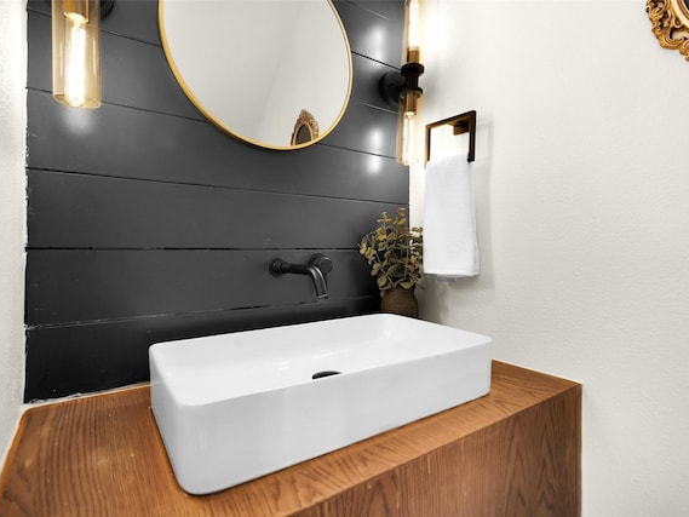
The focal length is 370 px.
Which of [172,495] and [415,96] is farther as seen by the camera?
[415,96]

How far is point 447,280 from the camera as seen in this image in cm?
125

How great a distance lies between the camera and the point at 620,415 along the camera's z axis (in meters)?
0.85

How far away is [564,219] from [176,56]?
108 cm

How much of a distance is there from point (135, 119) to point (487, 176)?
976 mm

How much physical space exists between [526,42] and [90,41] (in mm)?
1078

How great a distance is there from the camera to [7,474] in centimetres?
55

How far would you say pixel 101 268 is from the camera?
0.85 metres

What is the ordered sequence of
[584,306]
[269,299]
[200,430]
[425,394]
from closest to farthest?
[200,430] < [425,394] < [584,306] < [269,299]

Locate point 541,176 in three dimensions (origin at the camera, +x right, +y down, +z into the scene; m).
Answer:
(0.53, -0.22, 0.99)

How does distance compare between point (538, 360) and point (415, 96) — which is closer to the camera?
point (538, 360)

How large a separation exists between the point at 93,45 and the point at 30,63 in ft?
0.47

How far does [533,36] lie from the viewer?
1009 millimetres

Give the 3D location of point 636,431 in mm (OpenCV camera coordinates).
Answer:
(656, 389, 832)

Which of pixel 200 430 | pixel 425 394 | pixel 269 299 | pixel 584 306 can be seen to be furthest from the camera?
pixel 269 299

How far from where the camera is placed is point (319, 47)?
1169mm

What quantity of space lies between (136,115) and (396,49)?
36.8 inches

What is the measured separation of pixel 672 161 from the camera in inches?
30.4

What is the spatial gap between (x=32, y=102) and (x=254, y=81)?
520 mm

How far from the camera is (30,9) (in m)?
0.77

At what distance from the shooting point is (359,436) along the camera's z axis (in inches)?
25.1

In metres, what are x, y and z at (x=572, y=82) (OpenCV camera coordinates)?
(0.57, -0.44, 0.93)

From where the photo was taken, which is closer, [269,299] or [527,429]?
[527,429]
